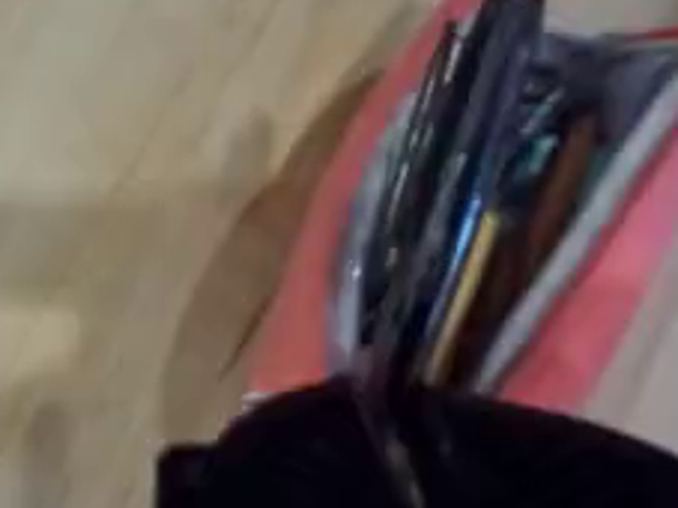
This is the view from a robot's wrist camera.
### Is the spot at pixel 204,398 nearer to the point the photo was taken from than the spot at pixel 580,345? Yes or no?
no

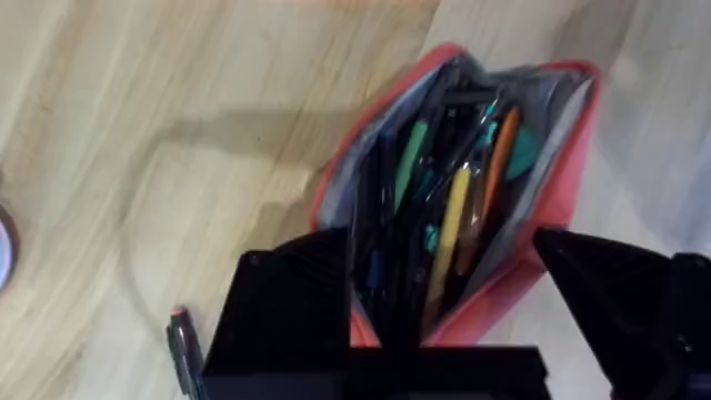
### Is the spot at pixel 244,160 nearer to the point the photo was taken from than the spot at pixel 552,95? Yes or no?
no

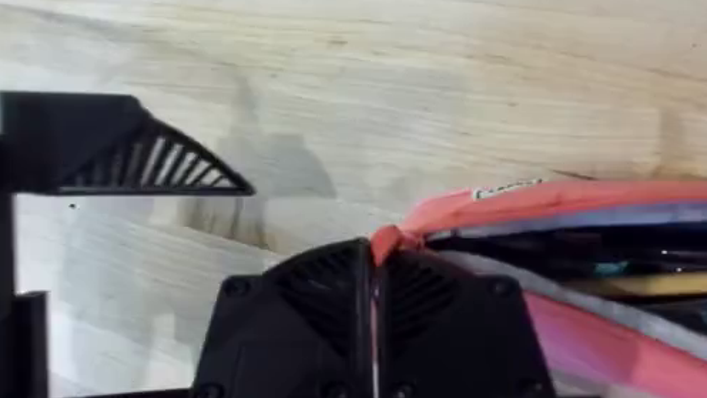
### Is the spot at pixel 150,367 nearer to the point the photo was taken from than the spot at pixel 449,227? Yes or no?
no

